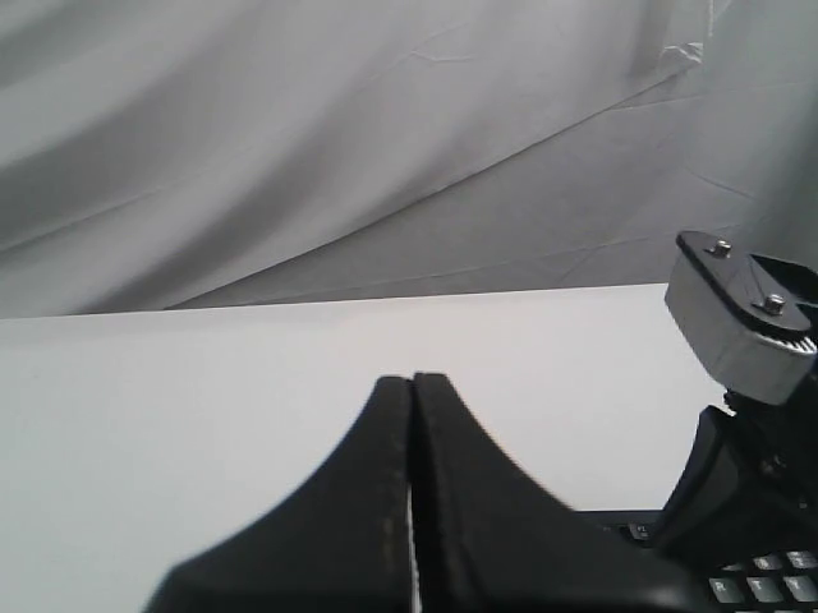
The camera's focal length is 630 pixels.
Is the gap between the fingertips and the bracket at pixel (741, 321) smaller than 50 mm? Answer yes or no.
No
